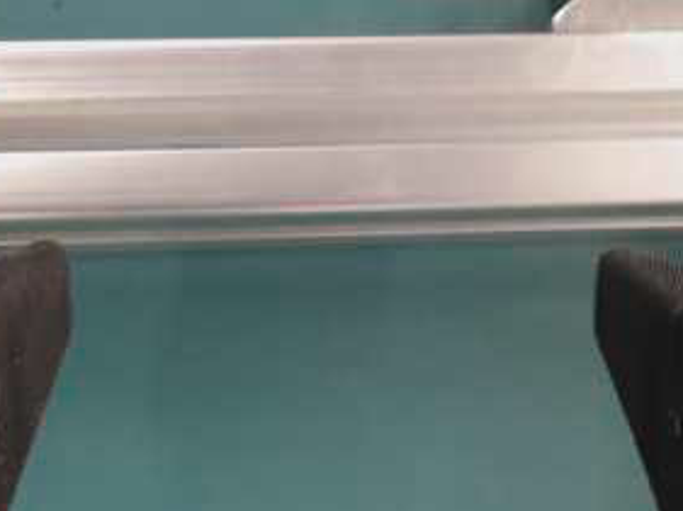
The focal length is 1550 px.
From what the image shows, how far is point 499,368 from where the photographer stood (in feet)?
0.907

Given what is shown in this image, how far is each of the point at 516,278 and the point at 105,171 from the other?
79mm

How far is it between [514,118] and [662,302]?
0.117 metres

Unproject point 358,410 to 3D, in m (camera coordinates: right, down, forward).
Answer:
(0.003, 0.027, 0.272)

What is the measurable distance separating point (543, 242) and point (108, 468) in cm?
8.7

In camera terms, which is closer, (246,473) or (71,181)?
(71,181)

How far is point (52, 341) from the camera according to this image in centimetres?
16.1

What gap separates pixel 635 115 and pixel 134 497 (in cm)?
10.7

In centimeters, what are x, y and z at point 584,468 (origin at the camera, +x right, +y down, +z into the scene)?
(4.3, 3.7, 27.5)

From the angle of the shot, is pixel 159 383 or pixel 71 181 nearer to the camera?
pixel 71 181

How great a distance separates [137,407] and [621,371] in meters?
0.127

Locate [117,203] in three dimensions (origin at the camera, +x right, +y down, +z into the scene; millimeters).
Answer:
(-36, -8, 247)

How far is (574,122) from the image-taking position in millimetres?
260

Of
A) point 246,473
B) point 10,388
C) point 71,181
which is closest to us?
point 10,388

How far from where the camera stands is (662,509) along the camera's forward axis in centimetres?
14.8

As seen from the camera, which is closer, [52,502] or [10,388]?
[10,388]

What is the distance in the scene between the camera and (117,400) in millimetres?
268

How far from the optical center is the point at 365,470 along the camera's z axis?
10.64 inches

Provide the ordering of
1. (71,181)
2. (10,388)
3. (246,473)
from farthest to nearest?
(246,473)
(71,181)
(10,388)

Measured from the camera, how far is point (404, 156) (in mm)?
252

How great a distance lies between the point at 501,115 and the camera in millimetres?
258

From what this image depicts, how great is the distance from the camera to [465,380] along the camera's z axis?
0.275m
